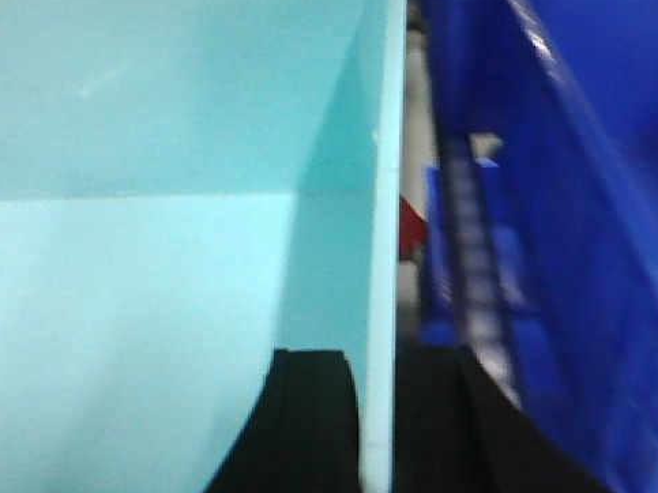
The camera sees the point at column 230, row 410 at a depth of 25.6cm.
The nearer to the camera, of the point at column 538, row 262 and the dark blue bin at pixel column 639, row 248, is the dark blue bin at pixel column 639, row 248.
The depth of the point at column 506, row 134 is 61.1cm.
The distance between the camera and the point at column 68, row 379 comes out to 23.9cm.
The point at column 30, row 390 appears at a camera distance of 24.2cm.
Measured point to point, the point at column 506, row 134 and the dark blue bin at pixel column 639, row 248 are 33.1cm apart.
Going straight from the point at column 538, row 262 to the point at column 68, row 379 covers 38.3cm.
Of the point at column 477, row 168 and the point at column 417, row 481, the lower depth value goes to the point at column 417, row 481.
